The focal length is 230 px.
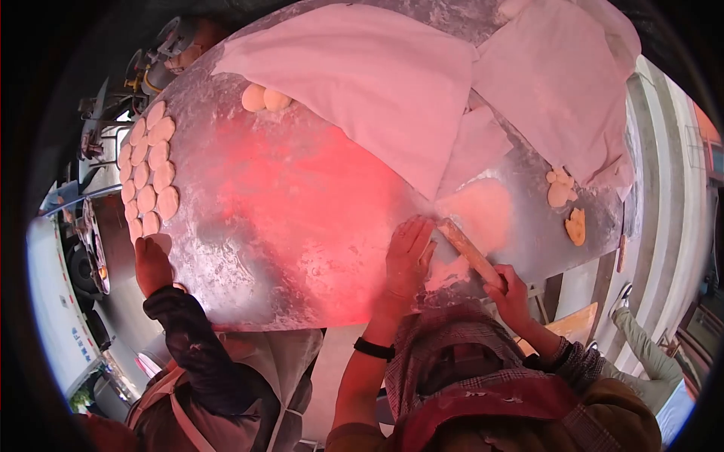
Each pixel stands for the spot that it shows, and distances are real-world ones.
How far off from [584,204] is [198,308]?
2.932 feet

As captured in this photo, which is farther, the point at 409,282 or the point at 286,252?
the point at 286,252

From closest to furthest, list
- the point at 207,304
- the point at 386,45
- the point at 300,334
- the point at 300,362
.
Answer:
the point at 386,45 → the point at 207,304 → the point at 300,362 → the point at 300,334

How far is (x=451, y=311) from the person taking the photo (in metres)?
0.599

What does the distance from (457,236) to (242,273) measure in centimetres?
48.8

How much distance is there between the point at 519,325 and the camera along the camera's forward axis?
0.330 meters

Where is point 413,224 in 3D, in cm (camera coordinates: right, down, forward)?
(5.6, -2.6, 40.9)

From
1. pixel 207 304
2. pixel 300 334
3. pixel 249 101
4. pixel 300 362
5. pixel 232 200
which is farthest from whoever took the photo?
pixel 300 334

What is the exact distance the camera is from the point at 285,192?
0.434m

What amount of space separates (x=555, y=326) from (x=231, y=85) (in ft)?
4.672

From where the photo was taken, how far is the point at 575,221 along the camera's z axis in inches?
15.43

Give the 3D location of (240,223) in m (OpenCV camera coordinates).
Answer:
(-0.325, -0.037, 0.457)

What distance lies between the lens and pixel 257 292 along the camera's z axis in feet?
1.632

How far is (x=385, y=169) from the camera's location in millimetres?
414

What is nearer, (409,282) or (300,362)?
(409,282)

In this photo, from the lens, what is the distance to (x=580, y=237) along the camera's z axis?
1.290 feet

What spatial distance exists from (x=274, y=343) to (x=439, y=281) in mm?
585

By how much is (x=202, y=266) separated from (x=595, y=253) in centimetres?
106.7

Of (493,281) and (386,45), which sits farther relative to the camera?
(493,281)

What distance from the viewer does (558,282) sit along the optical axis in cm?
108.7

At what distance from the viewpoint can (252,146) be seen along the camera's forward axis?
41.0 centimetres

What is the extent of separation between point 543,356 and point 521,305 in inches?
4.49

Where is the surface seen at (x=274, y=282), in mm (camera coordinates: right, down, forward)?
(-248, 97, 484)
